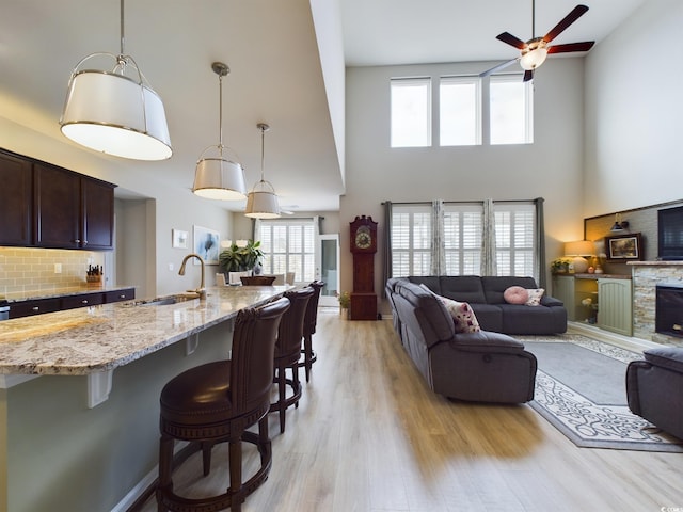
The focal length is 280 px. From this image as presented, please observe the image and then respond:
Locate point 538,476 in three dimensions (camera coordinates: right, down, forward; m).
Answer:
(1.15, 1.29, 1.62)

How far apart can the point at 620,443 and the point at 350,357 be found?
8.01ft

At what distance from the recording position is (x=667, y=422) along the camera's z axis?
190 centimetres

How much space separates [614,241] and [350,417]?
5.61 metres

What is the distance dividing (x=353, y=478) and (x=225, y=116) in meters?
3.22

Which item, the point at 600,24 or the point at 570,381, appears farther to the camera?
the point at 600,24

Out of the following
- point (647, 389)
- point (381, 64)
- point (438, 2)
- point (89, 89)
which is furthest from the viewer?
point (381, 64)

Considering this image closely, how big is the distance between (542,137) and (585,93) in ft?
3.98

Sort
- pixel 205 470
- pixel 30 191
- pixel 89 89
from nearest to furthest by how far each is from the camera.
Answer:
pixel 89 89 → pixel 205 470 → pixel 30 191

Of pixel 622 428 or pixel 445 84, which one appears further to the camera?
pixel 445 84

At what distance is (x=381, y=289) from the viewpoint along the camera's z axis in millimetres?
6219

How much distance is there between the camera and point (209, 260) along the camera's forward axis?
6.69m

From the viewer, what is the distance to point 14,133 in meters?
2.87

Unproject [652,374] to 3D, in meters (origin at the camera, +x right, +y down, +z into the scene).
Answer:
(2.22, 0.85, 1.98)

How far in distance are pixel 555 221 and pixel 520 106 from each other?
267 centimetres

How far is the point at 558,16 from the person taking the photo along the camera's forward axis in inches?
194

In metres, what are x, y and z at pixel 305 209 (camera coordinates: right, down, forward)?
(-1.00, -1.30, 7.77)

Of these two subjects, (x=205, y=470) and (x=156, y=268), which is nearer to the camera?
(x=205, y=470)

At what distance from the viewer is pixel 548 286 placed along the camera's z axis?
5.80m

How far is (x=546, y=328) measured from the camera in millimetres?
4637

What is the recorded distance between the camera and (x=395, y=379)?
2.93m

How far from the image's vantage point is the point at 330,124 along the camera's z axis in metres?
3.02

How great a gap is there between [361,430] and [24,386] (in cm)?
185
